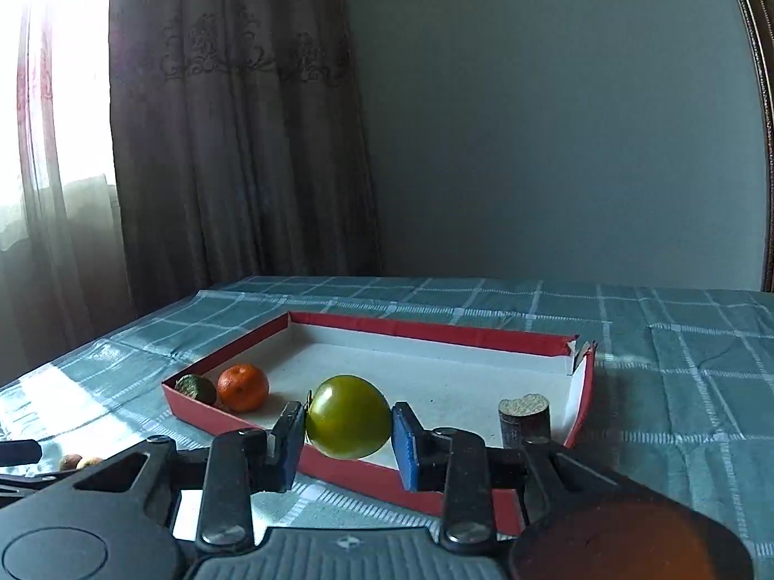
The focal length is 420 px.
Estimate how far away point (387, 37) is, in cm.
114.6
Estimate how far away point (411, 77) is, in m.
1.146
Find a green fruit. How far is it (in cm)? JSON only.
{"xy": [350, 417], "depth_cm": 12.9}
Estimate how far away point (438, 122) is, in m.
1.144
